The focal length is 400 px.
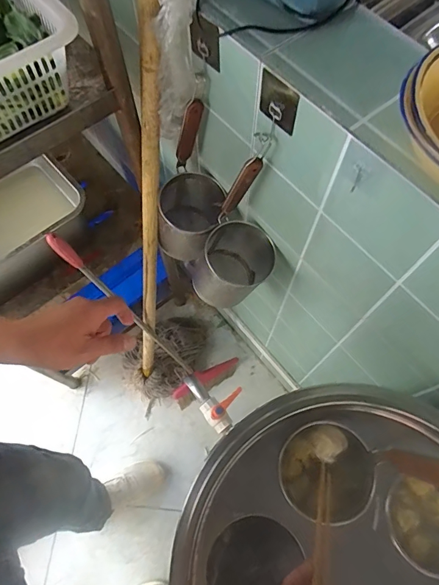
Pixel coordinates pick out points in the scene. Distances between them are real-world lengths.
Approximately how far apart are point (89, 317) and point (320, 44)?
1.411 ft

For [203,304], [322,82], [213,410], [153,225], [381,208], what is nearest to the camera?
[322,82]

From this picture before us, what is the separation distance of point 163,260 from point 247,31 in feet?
2.682

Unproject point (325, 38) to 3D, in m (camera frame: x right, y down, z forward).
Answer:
(0.131, -0.315, 0.499)

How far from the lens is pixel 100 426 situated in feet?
4.285

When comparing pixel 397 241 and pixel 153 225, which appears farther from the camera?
pixel 153 225

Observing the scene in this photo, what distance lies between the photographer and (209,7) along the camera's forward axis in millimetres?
513

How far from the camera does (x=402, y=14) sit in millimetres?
763

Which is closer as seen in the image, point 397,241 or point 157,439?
point 397,241

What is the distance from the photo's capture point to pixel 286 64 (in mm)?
480

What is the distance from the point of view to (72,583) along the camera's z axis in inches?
43.95

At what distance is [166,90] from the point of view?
60.7 cm

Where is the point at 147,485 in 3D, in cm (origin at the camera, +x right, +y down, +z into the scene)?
(-22.5, 60.5, 126.4)

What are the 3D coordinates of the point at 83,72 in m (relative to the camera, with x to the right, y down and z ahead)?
(-0.210, -0.338, 0.620)

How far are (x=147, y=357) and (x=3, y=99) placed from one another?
81.8cm

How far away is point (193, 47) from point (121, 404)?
1.089 meters

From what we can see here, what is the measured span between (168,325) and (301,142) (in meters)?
0.969

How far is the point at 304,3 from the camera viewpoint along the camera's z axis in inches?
18.79

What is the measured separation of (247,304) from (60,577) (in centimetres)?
92.9

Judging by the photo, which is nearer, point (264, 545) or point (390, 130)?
point (390, 130)

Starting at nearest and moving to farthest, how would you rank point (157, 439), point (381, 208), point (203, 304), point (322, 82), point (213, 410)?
point (322, 82)
point (381, 208)
point (213, 410)
point (157, 439)
point (203, 304)

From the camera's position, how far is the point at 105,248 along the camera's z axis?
0.930m

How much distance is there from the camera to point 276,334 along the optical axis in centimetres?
117.1
